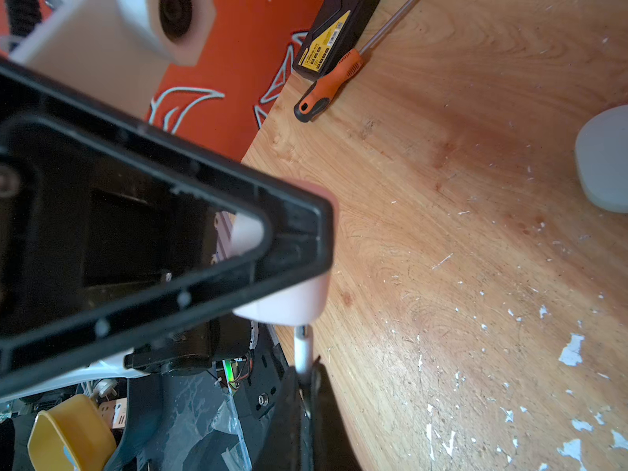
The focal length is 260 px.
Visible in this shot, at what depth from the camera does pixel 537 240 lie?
19.7cm

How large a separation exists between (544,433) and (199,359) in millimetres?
300

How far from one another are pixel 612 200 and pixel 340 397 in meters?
0.257

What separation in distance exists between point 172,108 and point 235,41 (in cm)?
15.0

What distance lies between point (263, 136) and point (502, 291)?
1.371ft

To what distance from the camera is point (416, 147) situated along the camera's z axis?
0.898ft

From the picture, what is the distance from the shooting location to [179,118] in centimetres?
45.9

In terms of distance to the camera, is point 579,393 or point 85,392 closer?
point 579,393

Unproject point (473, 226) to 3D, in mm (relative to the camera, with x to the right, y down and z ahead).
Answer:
(134, -7, 226)

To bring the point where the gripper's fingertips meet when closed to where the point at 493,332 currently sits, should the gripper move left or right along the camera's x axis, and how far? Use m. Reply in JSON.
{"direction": "right", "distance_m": 0.137}

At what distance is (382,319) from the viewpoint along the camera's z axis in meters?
0.263

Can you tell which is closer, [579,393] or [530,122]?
[579,393]

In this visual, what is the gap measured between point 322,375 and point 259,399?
30.1cm

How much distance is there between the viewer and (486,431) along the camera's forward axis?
196mm

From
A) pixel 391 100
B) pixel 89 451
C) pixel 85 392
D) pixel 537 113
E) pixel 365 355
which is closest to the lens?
pixel 537 113

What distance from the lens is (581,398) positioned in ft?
0.556

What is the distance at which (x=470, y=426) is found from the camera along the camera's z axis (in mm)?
202

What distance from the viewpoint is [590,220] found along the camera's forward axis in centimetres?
18.1

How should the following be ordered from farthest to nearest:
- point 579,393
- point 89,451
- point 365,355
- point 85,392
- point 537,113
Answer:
point 85,392
point 89,451
point 365,355
point 537,113
point 579,393

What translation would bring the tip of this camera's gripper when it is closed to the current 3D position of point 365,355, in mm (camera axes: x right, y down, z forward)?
(53, 63, 171)

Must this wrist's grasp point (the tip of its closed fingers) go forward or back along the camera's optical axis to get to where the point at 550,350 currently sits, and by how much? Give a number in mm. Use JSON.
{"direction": "forward", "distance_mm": 86}

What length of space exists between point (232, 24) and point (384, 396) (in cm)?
52.4

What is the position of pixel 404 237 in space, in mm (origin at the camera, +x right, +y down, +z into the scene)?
(89, 2, 264)

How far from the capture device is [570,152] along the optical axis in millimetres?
194

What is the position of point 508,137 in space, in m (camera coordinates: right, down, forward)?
(0.161, -0.076, 0.221)

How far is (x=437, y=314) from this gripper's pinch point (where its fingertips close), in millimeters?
174

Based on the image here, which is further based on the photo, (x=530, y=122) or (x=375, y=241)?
(x=375, y=241)
